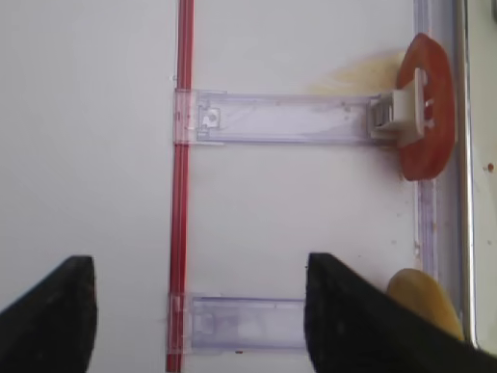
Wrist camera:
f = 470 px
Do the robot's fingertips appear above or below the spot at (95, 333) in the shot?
The robot's fingertips appear above the spot at (95, 333) in the shot.
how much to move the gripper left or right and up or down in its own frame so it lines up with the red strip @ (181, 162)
The alignment correction needed for the red strip @ (181, 162) in the tool frame is 10 mm to the left and 39 mm down.
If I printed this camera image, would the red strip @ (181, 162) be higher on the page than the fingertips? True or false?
True.
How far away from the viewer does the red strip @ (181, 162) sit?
330 mm.
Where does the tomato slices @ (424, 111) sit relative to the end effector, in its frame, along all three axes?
Move 133 mm to the right, 6 mm up and 168 mm forward.
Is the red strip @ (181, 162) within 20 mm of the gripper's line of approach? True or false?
false
